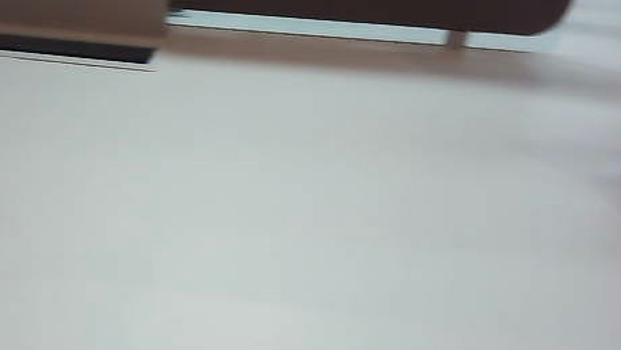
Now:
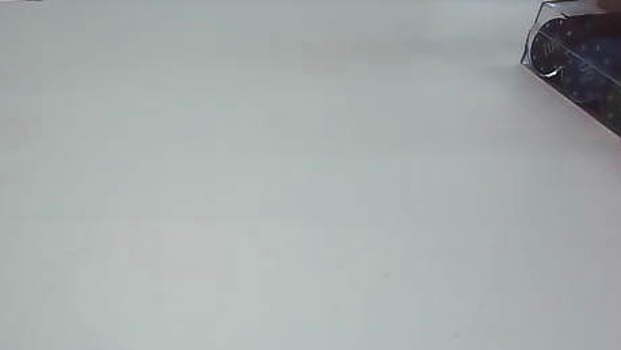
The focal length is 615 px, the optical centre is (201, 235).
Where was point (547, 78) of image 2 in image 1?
out of view
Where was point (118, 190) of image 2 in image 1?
[210, 266]
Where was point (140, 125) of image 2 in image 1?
[235, 203]
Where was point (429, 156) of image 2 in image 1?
[525, 266]
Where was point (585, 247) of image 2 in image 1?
out of view
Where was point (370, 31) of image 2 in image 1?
[470, 128]
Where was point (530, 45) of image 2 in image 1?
out of view
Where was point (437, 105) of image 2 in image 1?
[536, 212]
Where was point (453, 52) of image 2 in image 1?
[555, 157]
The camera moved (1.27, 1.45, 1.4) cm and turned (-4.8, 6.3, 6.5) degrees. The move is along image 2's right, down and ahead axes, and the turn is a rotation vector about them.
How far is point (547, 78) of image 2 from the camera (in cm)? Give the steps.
Same point in image 1: out of view, so can't triangulate
Depth by eye: about 44.5 cm
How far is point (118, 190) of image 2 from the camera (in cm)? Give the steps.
Same point in image 1: (210, 266)
Lens distortion: small
Corrected for the turn = (210, 266) rotated by (4.8, -6.3, -6.5) degrees = (143, 217)
Parallax in y = 217 - 190 = 27 px
Pixels from centre = 217 - 235 = -18 px
Depth = (focal length * move down - pixels from centre * move ahead) / parallax = (615 * 1.45 - (-18) * 1.4) / 27 = (891.75 - (-25.2)) / 27 = 916.95 / 27 = 34.0 cm
